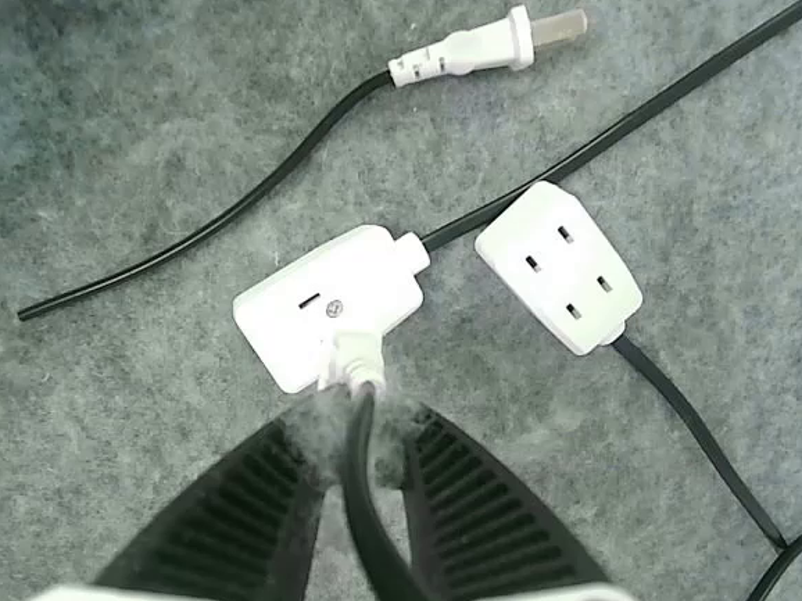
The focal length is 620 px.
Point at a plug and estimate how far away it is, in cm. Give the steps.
Pixel: (545, 247)
Endpoints: (509, 206), (622, 329)
Size in the image = √((622 - 509)² + (329 - 206)²) = 167 px
True size ≈ 5.2 cm
Distance from the camera = focal length · true size / size in the image = 620 · 5.2 / 167 = 19.3 cm
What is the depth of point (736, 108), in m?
0.201
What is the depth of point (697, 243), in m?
0.210
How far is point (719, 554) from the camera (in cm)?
24.4
